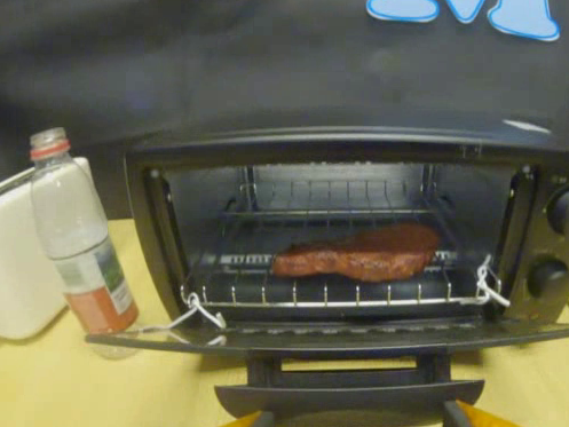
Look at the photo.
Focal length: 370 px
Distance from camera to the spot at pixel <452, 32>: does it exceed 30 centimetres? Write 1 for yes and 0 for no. 1
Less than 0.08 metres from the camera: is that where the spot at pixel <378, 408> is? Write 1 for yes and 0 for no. 0
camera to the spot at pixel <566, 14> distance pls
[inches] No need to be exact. 17 inches.
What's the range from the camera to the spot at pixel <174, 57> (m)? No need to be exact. 0.55 metres.
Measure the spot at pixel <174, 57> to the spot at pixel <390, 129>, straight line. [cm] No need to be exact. 47 centimetres.
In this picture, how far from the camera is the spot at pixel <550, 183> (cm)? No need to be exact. 21 centimetres.
